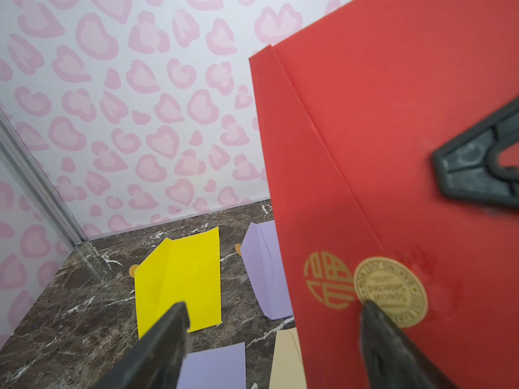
Which side of the image centre is crowded by the round gold seal, right or left?
A) left
B) right
-> B
On a slide of this picture viewed from its reverse side, which way from the yellow envelope at x=177, y=275 is the purple envelope at x=259, y=248, left or right?
A) right
B) left
-> B
After a horizontal flip of the image, would the round gold seal sit on the left side of the yellow envelope at x=177, y=275?
A) no
B) yes
-> B
Suppose a laser rangefinder on the camera measures both. Which reflection returns later, the round gold seal or the purple envelope at x=259, y=248?
A) the round gold seal
B) the purple envelope
-> B
